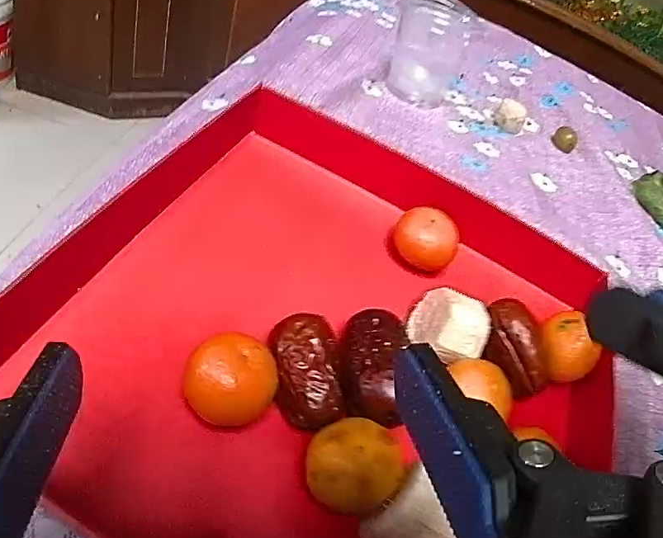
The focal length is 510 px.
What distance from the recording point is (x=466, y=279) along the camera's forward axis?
27.2 cm

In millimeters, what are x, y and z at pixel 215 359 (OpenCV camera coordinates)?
(-37, 30, 161)

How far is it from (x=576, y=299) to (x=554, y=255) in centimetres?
3.5

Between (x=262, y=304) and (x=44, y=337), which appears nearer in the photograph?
(x=44, y=337)

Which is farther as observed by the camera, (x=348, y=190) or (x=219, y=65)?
(x=219, y=65)

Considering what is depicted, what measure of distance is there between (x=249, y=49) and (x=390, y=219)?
129.5 centimetres

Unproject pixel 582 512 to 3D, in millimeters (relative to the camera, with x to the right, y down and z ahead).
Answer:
(40, 38, 66)

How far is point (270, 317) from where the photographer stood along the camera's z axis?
0.695ft

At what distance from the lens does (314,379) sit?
17.6cm

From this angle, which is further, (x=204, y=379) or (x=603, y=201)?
(x=603, y=201)

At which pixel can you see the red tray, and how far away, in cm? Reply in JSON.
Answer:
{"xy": [110, 252], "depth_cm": 19.5}

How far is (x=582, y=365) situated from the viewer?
0.23 m

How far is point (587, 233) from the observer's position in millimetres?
357

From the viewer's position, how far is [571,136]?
0.44 metres

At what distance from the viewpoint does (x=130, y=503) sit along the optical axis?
0.470 feet

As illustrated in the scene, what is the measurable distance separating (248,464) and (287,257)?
0.336 ft

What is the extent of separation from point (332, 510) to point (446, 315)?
3.59 inches

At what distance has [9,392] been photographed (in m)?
0.15
